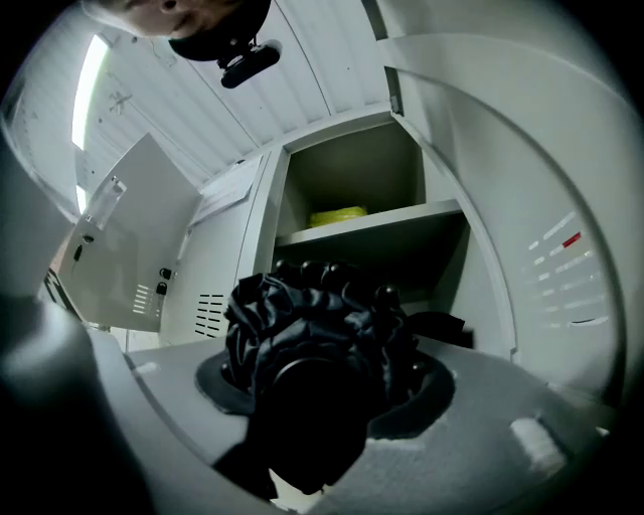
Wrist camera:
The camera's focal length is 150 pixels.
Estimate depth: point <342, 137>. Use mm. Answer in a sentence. The range from the camera to point <342, 137> is 262 millimetres.
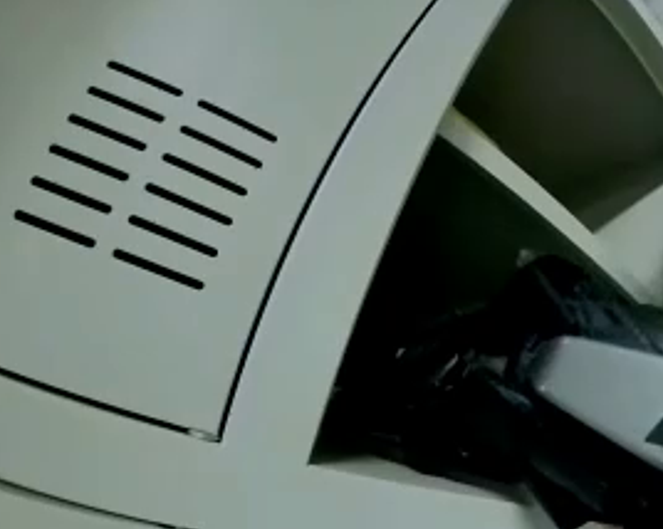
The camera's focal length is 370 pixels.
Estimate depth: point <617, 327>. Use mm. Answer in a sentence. The range from the camera to point <617, 327> is 105 millimetres.
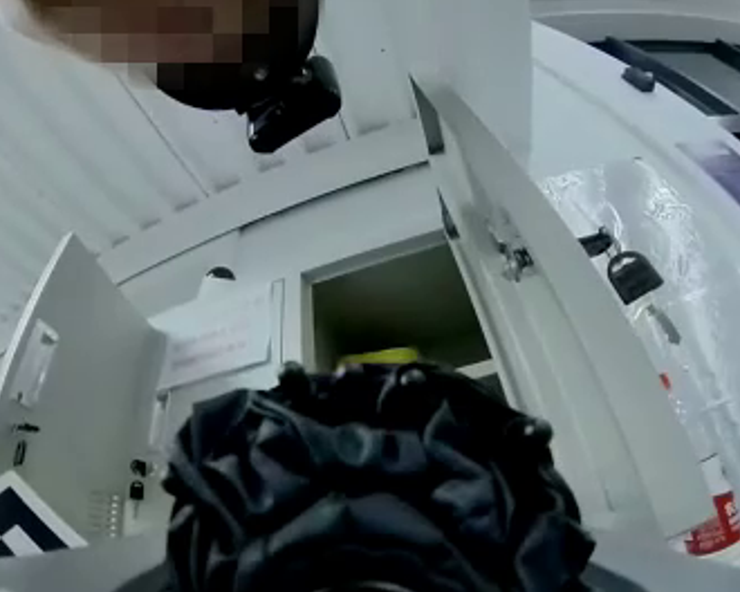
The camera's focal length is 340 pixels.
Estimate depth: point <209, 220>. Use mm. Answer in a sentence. The range from the camera to point <209, 220> is 1459 millimetres.
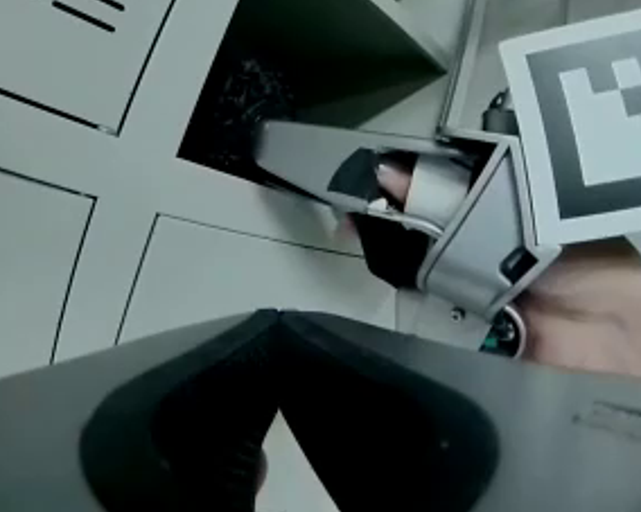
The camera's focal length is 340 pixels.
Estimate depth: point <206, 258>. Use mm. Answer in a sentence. The range from the camera to point <206, 258> is 180 millimetres.
